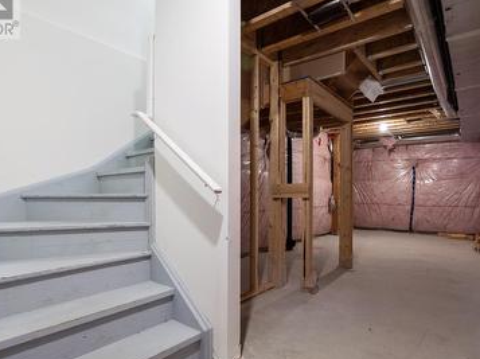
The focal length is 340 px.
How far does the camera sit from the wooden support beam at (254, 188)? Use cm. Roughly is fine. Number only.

273

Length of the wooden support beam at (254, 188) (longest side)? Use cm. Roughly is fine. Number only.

195

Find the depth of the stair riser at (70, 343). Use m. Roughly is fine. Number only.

1.44

